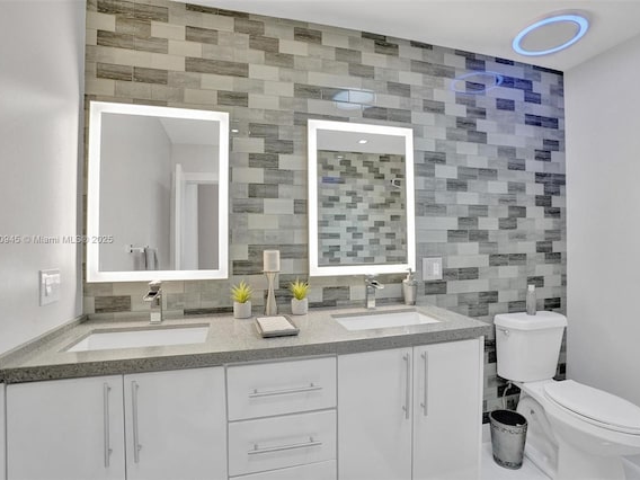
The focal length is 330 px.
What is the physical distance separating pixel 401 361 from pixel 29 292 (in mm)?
1408

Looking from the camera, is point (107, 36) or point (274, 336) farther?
point (107, 36)

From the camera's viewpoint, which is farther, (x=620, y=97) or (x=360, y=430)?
(x=620, y=97)

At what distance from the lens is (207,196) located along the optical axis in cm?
173

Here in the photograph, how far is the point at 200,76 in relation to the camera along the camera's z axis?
1.72 m

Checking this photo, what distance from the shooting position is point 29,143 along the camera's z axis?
120cm

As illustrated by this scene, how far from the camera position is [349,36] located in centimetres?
192

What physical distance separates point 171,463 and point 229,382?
317 millimetres

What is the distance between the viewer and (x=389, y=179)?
77.9 inches

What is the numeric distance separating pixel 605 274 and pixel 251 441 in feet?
7.62

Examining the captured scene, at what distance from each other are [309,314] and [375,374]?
1.67ft

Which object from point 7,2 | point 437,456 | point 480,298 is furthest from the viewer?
point 480,298

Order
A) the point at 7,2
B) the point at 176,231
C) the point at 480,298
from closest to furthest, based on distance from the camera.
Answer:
1. the point at 7,2
2. the point at 176,231
3. the point at 480,298

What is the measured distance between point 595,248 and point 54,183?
302cm

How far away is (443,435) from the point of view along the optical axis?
1.43 meters

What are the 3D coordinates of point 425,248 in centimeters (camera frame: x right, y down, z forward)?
(66, 5, 203)

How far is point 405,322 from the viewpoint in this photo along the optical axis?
184 centimetres

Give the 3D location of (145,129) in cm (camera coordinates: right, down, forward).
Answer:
(-87, -56, 168)

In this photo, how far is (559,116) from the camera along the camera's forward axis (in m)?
2.34

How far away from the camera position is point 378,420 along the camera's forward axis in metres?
1.34

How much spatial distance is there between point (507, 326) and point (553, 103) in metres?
1.64

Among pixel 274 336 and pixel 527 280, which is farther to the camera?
pixel 527 280

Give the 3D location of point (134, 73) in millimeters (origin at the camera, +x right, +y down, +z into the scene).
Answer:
(-909, -817, 1653)
